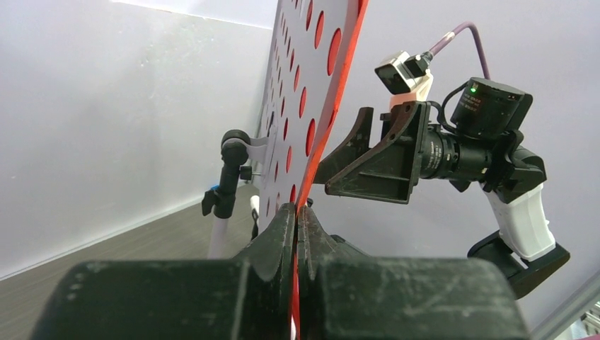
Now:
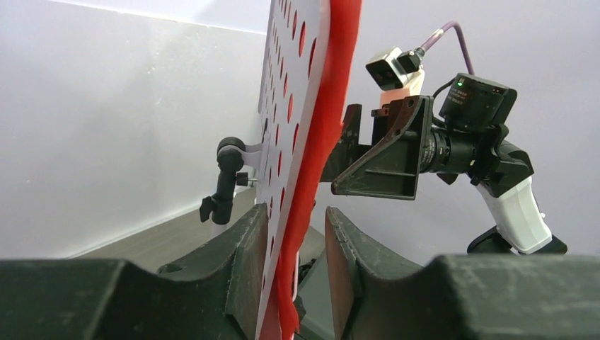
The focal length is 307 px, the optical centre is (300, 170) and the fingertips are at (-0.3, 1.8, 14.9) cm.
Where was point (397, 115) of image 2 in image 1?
[395, 120]
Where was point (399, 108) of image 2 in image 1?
[398, 113]
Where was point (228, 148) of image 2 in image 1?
[233, 141]
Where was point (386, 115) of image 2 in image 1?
[390, 120]
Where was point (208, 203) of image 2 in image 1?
[210, 197]
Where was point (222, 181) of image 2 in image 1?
[226, 174]
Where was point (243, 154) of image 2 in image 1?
[248, 148]
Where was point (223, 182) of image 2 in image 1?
[227, 175]
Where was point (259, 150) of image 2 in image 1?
[264, 144]
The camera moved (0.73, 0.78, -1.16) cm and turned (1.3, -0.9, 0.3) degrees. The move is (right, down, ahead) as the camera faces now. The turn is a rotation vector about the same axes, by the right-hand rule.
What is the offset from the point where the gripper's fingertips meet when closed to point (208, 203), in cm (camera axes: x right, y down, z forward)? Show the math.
In image 1: (210, 197)
Lens distortion: small
Corrected for the turn = (210, 197) rotated by (-1.3, 0.9, -0.3) degrees = (215, 204)
Shift in x = 215 - 208 = 7 px, too small to triangulate
Depth ≈ 38.8 cm
Right of the camera = (x - centre x) * depth / focal length = (208 - 300) * 38.8 / 307 = -11.6 cm
Down from the camera = (y - centre y) * depth / focal length = (203 - 170) * 38.8 / 307 = 4.2 cm
From the fingertips = (right, down, depth) - fingertips = (-11.6, 4.2, 38.8) - (-0.3, 1.8, 14.9) = (-11.3, 2.4, 23.9) cm
Would the fingertips close on that exact spot? no
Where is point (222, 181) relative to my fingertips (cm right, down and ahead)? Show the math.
In image 1: (226, 174)
Lens distortion: small
Corrected for the turn = (226, 174) rotated by (-1.3, 0.9, -0.3) degrees = (231, 181)
Shift in x = 231 - 222 = 9 px, too small to triangulate
Depth ≈ 38.0 cm
Right of the camera = (x - centre x) * depth / focal length = (222 - 300) * 38.0 / 307 = -9.7 cm
Down from the camera = (y - centre y) * depth / focal length = (181 - 170) * 38.0 / 307 = 1.4 cm
From the fingertips = (right, down, depth) - fingertips = (-9.7, 1.4, 38.0) - (-0.3, 1.8, 14.9) = (-9.4, -0.4, 23.1) cm
Would the fingertips close on that exact spot? no
